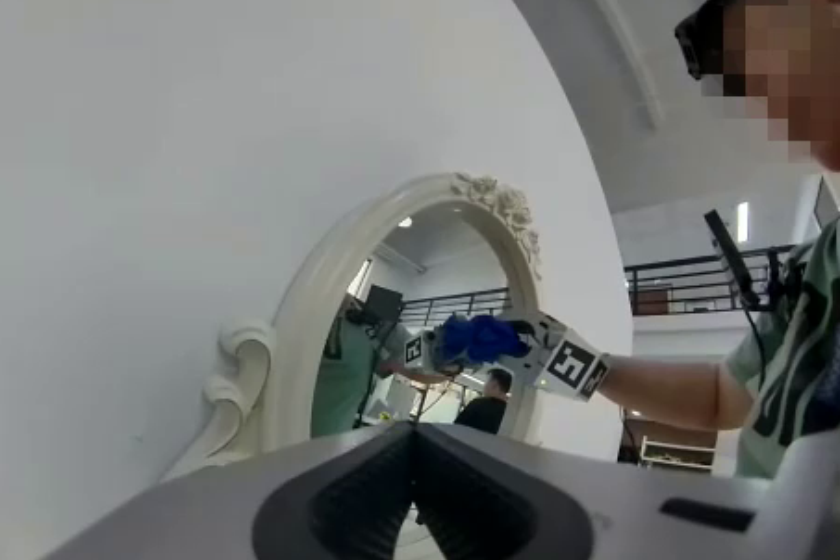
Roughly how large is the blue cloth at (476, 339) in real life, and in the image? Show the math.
Actual size ~ 14.0 cm
Edges: (436, 339), (520, 339)
Size in the image = 520 - 436 = 84 px
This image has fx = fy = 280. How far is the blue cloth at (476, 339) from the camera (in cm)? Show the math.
Depth = focal length * actual size / size in the image = 280 * 14.0 / 84 = 46.7 cm
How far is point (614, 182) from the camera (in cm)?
411.9
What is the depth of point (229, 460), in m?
0.218
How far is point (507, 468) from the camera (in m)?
0.071
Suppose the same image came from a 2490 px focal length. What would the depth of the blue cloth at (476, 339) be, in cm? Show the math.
Depth = focal length * actual size / size in the image = 2490 * 14.0 / 84 = 415.0 cm
